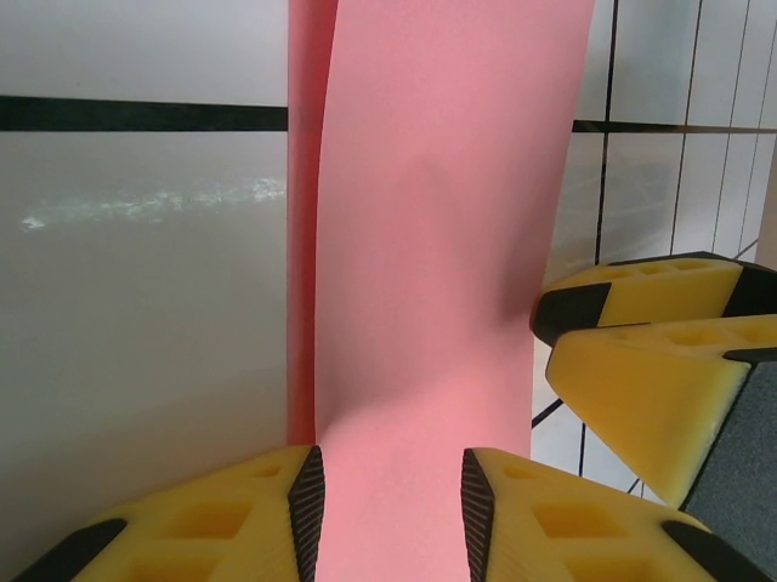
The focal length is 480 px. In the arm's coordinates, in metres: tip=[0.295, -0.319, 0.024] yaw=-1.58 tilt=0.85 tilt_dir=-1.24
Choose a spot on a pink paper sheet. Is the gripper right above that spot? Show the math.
Pink paper sheet: pixel (452, 96)
Spot straight below the gripper: (342, 441)
Error right in the picture ≈ 0.034 m
Error up in the picture ≈ 0.074 m
Picture right, in the arm's axes = (cos(yaw), sin(yaw)) = (cos(-1.58), sin(-1.58)) = (-0.009, -1.000)
Picture up, in the arm's axes = (-sin(yaw), cos(yaw)) = (1.000, -0.009)
Move = error right × picture right + error up × picture up = 0.034 × (-0.009, -1.000) + 0.074 × (1.000, -0.009) = (0.074, -0.035) m
Target = tip + move = (0.295, -0.319) + (0.074, -0.035) = (0.369, -0.354) m
Distance to move = √(0.074² + (-0.035)²) = 0.082 m
Lined up (within 0.02 m)? 0.082 ≥ 0.02, so no
